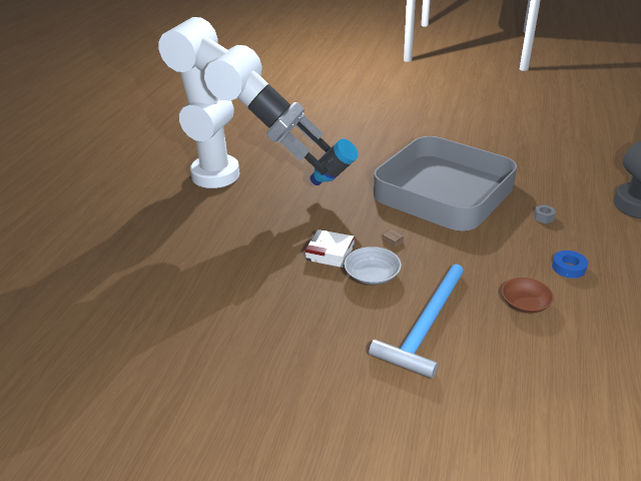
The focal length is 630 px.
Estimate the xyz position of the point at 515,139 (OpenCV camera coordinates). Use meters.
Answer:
(0.512, -0.265, 1.661)

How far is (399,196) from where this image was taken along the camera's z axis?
138.9 cm

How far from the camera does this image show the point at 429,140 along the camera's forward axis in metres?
1.571

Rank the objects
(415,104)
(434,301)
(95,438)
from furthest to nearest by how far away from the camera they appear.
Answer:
(415,104) > (434,301) > (95,438)

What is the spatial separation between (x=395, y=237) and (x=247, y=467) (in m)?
0.580

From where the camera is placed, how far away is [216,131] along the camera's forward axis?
143.8 centimetres

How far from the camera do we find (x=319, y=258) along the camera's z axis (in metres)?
1.254

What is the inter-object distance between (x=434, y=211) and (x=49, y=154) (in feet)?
3.347

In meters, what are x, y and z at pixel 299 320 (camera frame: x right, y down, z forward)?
(-0.037, 0.143, 1.131)

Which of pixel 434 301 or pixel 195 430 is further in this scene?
pixel 434 301

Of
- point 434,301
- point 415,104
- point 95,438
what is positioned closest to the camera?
point 95,438

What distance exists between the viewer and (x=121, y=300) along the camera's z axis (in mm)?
1188

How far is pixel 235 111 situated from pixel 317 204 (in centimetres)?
56.3

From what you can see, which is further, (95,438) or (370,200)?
(370,200)

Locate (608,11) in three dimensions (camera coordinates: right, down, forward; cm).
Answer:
(114.5, -91.0, 251.1)

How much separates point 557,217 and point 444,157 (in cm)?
33.3

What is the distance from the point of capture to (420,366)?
100.7cm

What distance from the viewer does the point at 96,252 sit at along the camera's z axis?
1.312 meters

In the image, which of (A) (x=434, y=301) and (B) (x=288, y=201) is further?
(B) (x=288, y=201)

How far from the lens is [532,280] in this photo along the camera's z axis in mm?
1169

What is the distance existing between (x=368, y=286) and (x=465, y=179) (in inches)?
17.85

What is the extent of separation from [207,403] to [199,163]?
70.0 centimetres

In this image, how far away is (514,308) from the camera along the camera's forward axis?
1120mm
